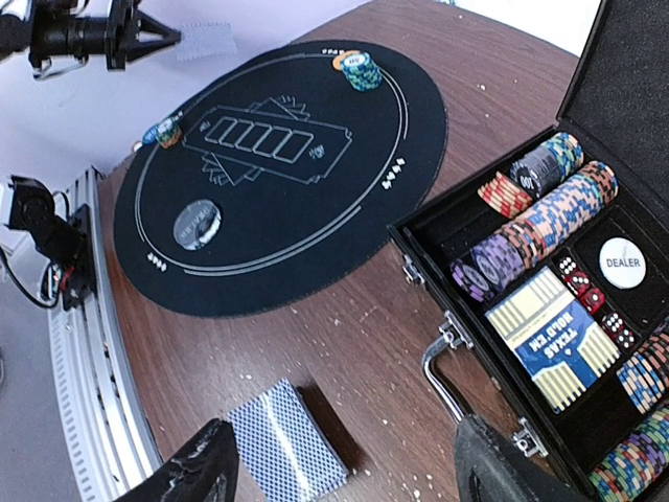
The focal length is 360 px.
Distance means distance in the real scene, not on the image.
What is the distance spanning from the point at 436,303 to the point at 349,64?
30.7 centimetres

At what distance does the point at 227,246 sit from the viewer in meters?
0.364

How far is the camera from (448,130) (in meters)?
0.364

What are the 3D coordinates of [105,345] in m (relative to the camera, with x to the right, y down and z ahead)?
(-0.278, 0.116, 0.348)

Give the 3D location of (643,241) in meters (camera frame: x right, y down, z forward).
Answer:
(0.267, -0.006, 0.233)

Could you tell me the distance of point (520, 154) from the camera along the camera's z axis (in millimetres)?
295

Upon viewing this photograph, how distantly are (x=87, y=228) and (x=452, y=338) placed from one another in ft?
1.728

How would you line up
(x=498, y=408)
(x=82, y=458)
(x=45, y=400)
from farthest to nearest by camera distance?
(x=45, y=400) → (x=82, y=458) → (x=498, y=408)

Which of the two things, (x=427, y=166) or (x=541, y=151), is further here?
(x=427, y=166)

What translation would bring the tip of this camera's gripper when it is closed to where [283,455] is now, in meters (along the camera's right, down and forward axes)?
(-0.042, 0.095, 0.133)

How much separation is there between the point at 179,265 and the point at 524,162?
36.4cm

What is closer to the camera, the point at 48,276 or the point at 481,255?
the point at 481,255

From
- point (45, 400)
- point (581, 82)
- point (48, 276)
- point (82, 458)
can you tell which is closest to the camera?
point (581, 82)

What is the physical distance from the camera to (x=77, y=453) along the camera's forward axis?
0.284 meters

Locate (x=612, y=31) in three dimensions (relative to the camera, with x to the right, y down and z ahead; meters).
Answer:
(0.232, -0.184, 0.201)

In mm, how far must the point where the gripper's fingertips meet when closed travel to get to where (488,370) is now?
170

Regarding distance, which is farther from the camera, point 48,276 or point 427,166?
point 48,276

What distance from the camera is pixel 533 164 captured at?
0.874ft

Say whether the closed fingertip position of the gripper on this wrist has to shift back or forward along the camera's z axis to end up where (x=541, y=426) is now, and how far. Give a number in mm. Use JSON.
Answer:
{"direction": "forward", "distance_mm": 90}

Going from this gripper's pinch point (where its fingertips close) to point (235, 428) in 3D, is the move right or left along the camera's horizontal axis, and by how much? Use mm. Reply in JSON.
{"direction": "left", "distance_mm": 81}

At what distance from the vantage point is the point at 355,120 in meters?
0.405

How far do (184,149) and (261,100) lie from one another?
0.443 ft

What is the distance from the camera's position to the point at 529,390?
20.1cm

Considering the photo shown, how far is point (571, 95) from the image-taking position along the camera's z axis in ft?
0.867

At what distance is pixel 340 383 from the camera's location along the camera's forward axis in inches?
10.53

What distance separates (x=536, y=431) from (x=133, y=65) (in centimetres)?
71.9

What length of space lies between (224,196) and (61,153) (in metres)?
0.426
